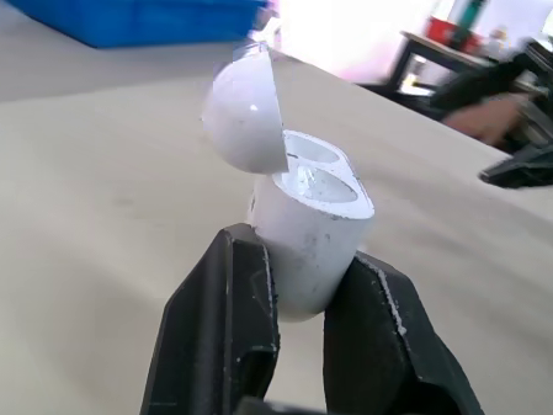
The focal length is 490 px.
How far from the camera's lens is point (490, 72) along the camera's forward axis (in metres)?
0.315

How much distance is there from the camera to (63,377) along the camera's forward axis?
0.143 m

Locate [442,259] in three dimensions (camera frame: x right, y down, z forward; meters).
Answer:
(0.105, 0.033, 0.309)

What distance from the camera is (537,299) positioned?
0.999 ft

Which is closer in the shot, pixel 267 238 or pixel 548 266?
pixel 267 238

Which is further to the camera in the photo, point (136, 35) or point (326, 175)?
point (136, 35)

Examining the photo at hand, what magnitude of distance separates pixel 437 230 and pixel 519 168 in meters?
0.101

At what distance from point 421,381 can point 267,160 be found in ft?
0.137

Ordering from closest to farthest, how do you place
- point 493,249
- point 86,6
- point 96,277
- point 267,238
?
point 267,238 → point 96,277 → point 493,249 → point 86,6

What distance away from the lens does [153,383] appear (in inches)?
2.42

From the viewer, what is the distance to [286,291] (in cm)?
8.4

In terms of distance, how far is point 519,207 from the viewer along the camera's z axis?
1.530 ft

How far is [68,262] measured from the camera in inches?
7.47

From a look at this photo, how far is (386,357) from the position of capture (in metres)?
0.067

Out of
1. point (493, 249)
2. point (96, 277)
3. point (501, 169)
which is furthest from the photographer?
point (493, 249)

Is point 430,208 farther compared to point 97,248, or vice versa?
point 430,208

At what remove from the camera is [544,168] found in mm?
250

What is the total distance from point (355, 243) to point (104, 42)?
0.441 meters

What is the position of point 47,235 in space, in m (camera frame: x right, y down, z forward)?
(-0.097, 0.012, 0.200)

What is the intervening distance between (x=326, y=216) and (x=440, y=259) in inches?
9.89

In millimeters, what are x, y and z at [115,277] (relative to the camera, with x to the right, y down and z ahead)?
(-65, 28, 190)

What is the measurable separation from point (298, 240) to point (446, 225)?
30.5 centimetres
